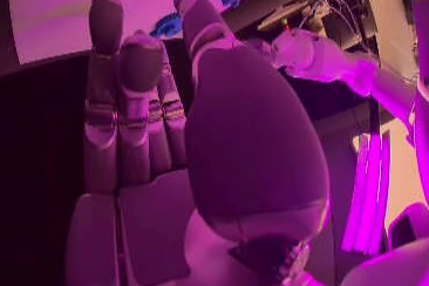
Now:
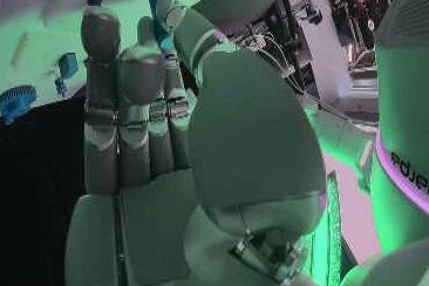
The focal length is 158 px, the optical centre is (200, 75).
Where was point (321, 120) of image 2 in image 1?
[381, 74]
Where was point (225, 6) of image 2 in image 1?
out of view
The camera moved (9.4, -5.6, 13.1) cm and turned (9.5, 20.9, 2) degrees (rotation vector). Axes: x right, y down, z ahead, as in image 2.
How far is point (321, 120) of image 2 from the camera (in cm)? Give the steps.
In image 1: (381, 74)
Lens distortion: too large to triangulate
Estimated depth ≈ 37.9 cm
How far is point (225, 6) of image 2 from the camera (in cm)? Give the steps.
In image 1: out of view, so can't triangulate
Estimated depth ≈ 31.9 cm
